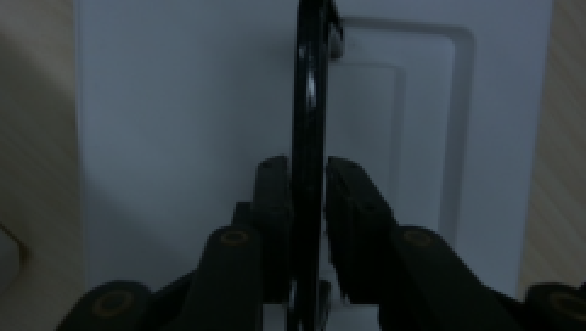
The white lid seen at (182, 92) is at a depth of 5 in.
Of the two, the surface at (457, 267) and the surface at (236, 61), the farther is the surface at (236, 61).
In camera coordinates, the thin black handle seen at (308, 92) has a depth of 3 in.
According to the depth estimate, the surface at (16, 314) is 5 in from the camera.
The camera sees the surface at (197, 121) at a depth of 5 in.
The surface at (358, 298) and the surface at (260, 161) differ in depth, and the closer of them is the surface at (358, 298).
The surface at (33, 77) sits 5 in from the camera.
